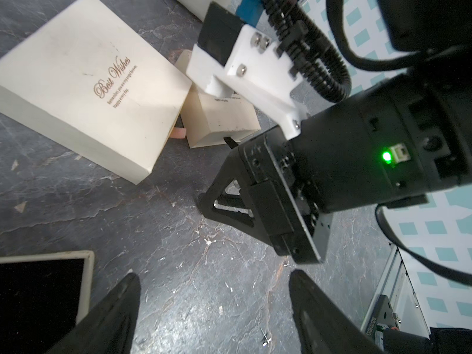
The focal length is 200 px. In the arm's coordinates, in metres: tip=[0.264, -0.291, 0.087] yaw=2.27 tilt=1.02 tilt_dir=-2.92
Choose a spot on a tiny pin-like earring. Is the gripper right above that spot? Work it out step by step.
Tiny pin-like earring: pixel (266, 338)
Spot straight below the gripper: (154, 274)
Gap right in the picture ≈ 0.124 m
Gap up in the picture ≈ -0.060 m
Picture right, in the arm's axes = (cos(yaw), sin(yaw)) = (cos(2.27), sin(2.27)) = (-0.644, 0.765)
Picture up, in the arm's axes = (-sin(yaw), cos(yaw)) = (-0.765, -0.644)
Move = gap right × picture right + gap up × picture up = 0.124 × (-0.644, 0.765) + (-0.060) × (-0.765, -0.644) = (-0.034, 0.134) m
New position = tip + move = (0.264, -0.291) + (-0.034, 0.134) = (0.230, -0.157) m
Distance to move = √((-0.034)² + 0.134²) = 0.138 m
Lined up (within 0.02 m)? 0.138 ≥ 0.02, so no
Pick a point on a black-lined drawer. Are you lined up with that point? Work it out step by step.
Black-lined drawer: pixel (87, 291)
Spot straight below the gripper: (154, 274)
Gap right in the picture ≈ -0.046 m
Gap up in the picture ≈ -0.005 m
Picture right, in the arm's axes = (cos(yaw), sin(yaw)) = (cos(2.27), sin(2.27)) = (-0.644, 0.765)
Picture up, in the arm's axes = (-sin(yaw), cos(yaw)) = (-0.765, -0.644)
Move = gap right × picture right + gap up × picture up = -0.046 × (-0.644, 0.765) + (-0.005) × (-0.765, -0.644) = (0.033, -0.032) m
New position = tip + move = (0.264, -0.291) + (0.033, -0.032) = (0.297, -0.323) m
Distance to move = √(0.033² + (-0.032)²) = 0.046 m
Lined up (within 0.02 m)? 0.046 ≥ 0.02, so no
